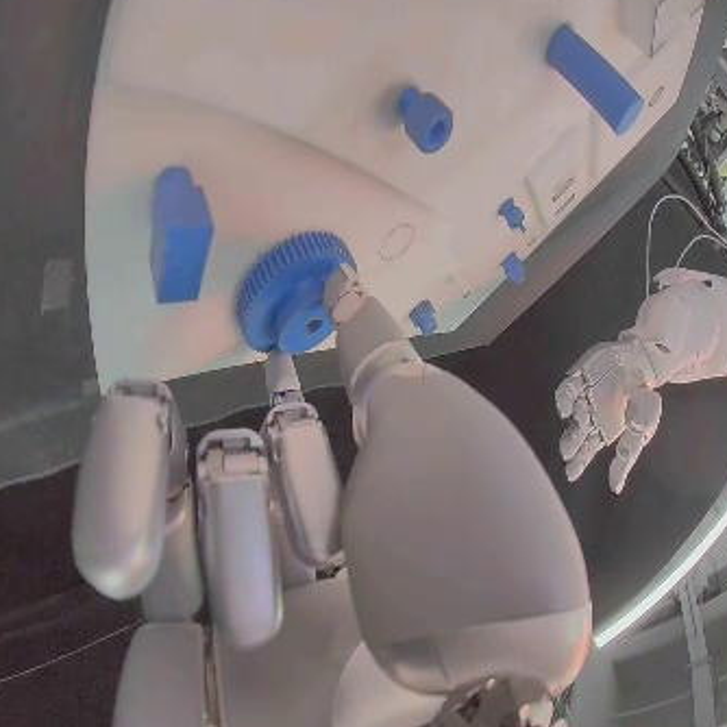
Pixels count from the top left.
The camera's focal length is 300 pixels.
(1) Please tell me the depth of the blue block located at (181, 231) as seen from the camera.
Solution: 59 millimeters
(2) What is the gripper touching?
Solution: A blue toothed gear.
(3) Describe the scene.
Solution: A pale robotic hand reaches toward a light-coloured board or tray with several blue parts of different shapes on it. Another robotic hand is visible on the right, over a dark area. A bright strip of light curves across the lower right.
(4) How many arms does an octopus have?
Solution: Eight.
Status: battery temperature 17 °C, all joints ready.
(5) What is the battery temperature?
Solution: 17 °C
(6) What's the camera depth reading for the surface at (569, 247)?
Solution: 423 millimeters
